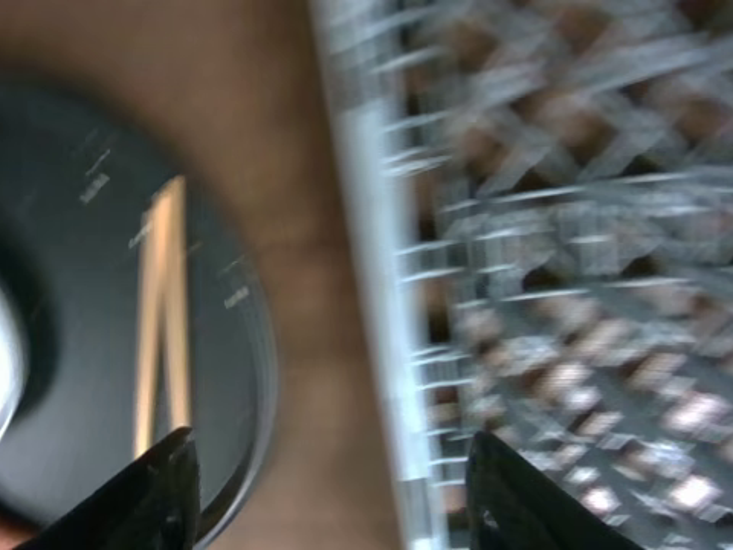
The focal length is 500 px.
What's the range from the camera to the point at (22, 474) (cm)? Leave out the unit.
35
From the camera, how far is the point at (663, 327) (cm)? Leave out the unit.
29
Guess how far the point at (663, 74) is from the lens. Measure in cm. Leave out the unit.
26
